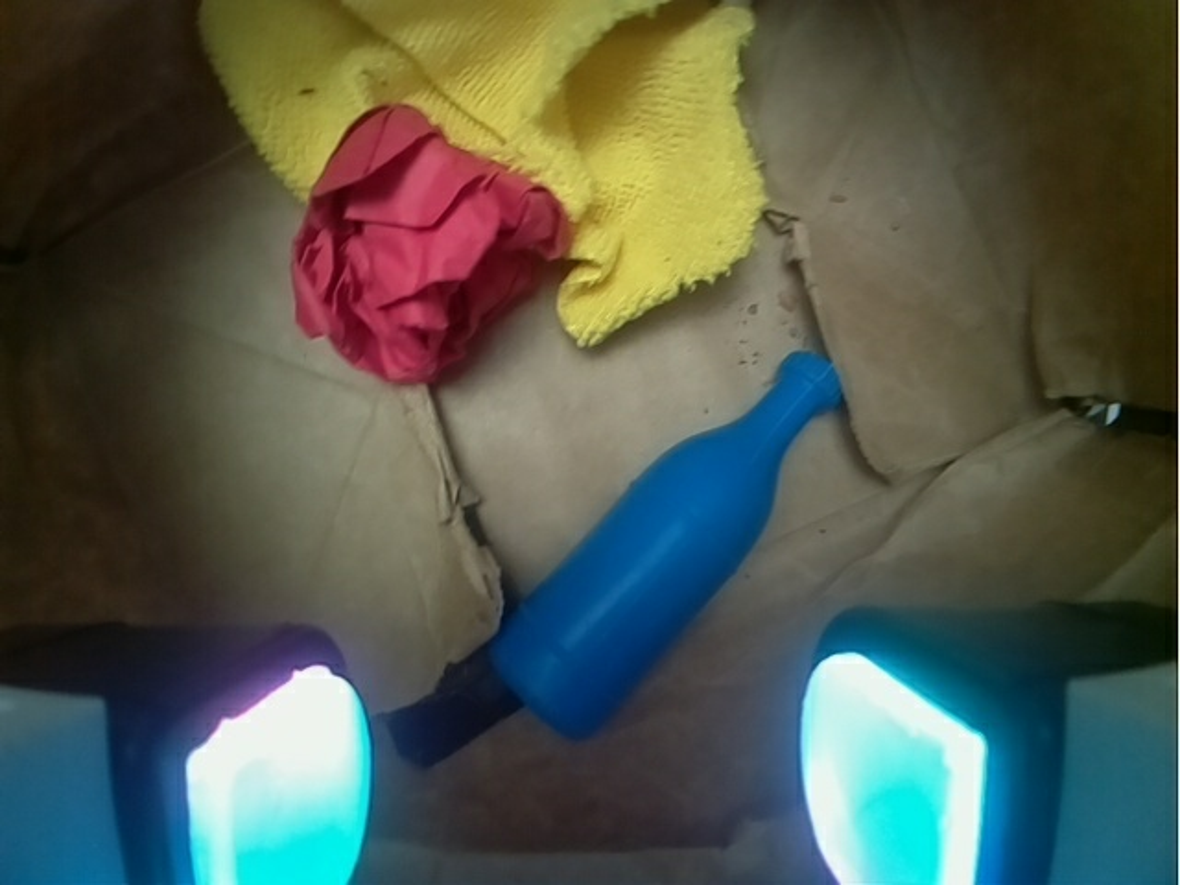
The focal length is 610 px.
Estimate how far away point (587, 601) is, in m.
0.140
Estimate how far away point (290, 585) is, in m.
0.164
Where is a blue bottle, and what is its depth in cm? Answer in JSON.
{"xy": [655, 554], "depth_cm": 14.2}
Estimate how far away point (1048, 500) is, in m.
0.142
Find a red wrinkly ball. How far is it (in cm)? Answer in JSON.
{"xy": [413, 251], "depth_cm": 11.4}
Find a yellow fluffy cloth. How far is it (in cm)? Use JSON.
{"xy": [554, 111], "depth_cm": 14.2}
